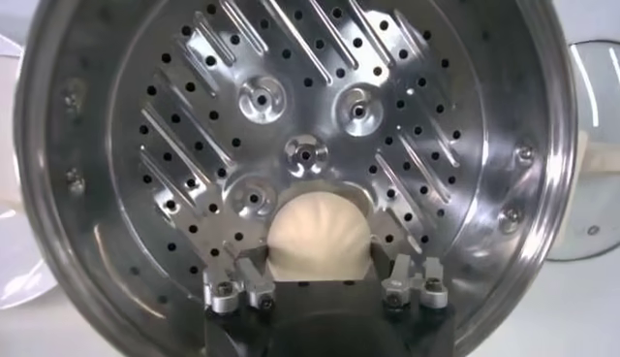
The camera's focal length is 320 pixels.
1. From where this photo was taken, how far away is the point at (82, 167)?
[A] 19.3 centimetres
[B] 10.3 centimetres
A
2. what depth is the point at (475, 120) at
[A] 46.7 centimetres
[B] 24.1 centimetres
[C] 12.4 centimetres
B
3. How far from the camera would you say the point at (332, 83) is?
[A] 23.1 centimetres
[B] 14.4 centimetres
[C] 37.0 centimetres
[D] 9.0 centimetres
A
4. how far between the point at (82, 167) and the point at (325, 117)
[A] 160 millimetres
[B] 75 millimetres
A
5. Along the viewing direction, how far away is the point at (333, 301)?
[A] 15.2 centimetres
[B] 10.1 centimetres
A
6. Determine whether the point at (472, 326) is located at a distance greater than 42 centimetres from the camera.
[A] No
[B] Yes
A
